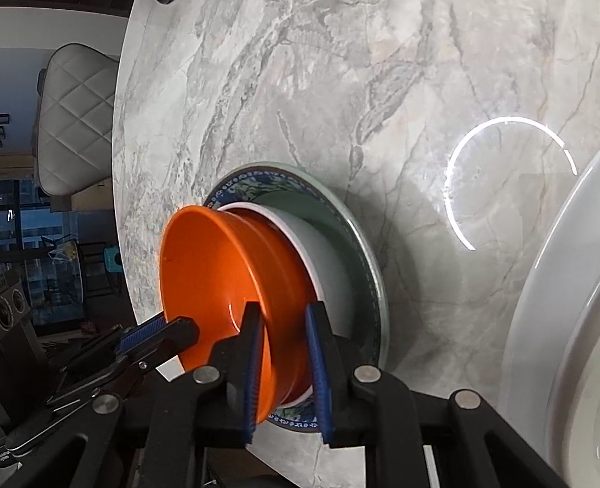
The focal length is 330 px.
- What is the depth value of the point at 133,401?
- Around 7.1 centimetres
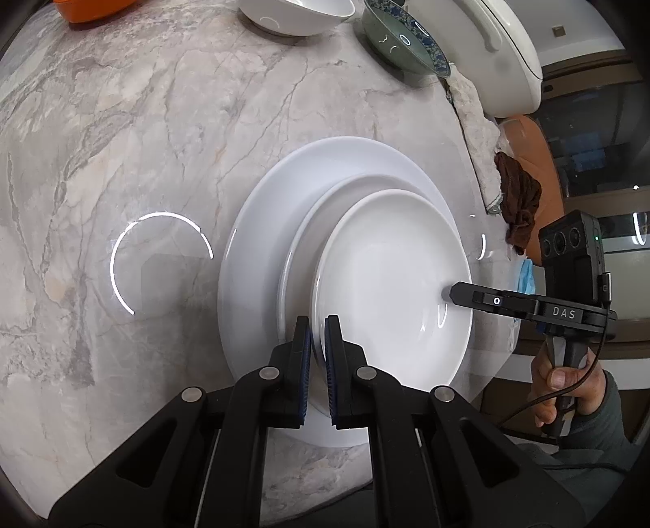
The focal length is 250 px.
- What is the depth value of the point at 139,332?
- Around 10.2 centimetres
